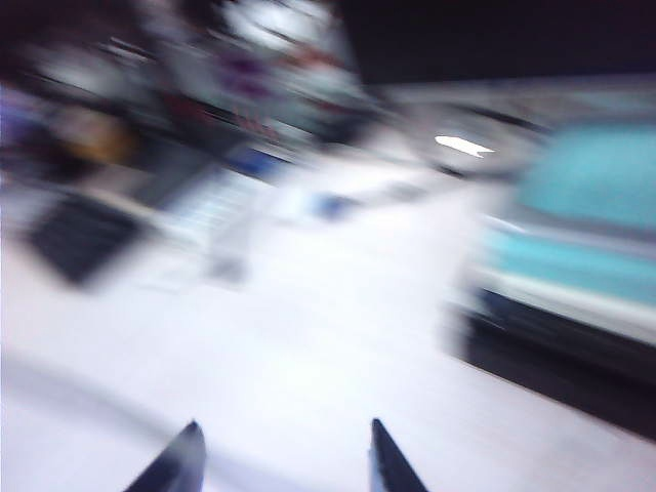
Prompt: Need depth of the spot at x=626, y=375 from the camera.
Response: Around 27.5 centimetres

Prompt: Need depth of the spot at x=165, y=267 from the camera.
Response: Around 62.2 centimetres

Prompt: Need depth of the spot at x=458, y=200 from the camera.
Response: Around 50.1 centimetres

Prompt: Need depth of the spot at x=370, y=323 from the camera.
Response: Around 42.2 centimetres

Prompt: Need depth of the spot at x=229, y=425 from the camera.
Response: Around 39.7 centimetres

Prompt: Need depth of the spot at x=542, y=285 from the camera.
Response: Around 30.1 centimetres

